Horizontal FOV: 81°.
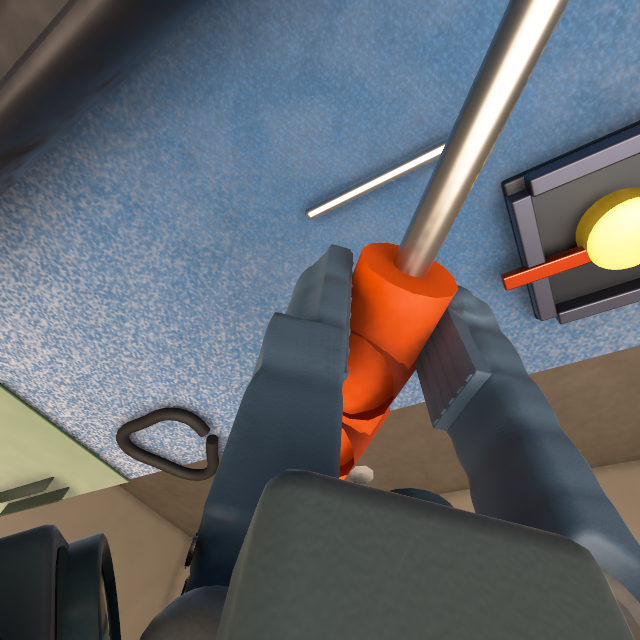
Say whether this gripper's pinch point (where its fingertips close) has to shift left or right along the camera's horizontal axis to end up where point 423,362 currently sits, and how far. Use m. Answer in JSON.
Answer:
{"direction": "right", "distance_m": 0.029}

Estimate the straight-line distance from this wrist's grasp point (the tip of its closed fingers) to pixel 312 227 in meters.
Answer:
0.176

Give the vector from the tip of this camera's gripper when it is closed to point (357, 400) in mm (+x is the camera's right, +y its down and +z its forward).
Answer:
(5, 44, -12)

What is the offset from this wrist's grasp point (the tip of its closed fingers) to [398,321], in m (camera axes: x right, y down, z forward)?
(0.015, 0.014, -0.034)

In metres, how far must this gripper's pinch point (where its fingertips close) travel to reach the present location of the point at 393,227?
0.176

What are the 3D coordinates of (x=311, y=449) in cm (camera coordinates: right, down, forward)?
(-0.1, 2.3, 6.5)

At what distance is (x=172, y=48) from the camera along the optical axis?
0.816 ft

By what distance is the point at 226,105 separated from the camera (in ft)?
0.871

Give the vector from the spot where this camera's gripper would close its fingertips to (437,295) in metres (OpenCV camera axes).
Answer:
(0.027, 0.006, -0.037)

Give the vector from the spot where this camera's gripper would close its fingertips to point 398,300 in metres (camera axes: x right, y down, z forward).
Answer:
(0.014, 0.008, -0.038)

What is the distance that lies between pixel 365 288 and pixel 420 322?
0.067 ft

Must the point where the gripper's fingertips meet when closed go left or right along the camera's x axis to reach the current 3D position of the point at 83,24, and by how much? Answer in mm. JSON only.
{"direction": "left", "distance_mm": 118}

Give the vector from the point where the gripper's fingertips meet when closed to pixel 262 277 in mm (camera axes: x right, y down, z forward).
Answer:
(-63, -26, 196)

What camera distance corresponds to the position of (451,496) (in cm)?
176.9

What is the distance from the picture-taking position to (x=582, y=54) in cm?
23.0

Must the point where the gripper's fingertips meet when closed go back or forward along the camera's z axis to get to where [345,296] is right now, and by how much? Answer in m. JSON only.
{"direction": "back", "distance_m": 0.038}

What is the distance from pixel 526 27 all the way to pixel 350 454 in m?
0.149

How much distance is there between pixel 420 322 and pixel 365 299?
0.061ft

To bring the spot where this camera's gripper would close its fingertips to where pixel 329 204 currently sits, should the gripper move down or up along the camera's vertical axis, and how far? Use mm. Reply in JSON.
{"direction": "up", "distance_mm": 76}

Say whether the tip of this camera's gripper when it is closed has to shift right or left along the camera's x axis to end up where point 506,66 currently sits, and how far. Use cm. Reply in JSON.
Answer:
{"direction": "right", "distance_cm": 3.4}
